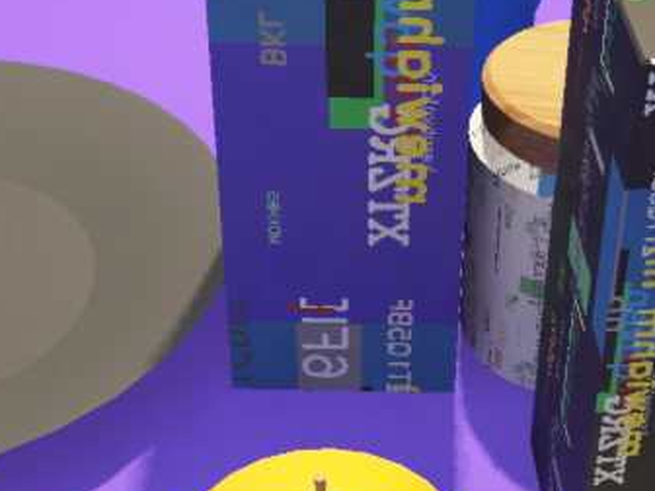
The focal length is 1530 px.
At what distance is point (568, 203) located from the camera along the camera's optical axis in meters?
0.368

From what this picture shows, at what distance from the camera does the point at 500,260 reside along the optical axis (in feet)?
1.417

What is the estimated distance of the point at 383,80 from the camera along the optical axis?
39.3 centimetres

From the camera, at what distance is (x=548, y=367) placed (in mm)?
404

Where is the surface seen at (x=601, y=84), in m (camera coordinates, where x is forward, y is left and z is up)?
(0.325, -0.059, 0.034)

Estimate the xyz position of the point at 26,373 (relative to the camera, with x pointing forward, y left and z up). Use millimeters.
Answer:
(461, 90, -38)

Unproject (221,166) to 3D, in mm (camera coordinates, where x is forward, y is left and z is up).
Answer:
(411, 28, 21)

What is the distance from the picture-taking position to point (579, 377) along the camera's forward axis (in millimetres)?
360

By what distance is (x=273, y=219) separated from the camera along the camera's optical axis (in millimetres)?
421

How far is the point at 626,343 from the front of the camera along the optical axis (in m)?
0.331

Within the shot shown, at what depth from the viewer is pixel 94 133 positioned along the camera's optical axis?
54.6cm

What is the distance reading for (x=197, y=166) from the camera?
1.700 ft
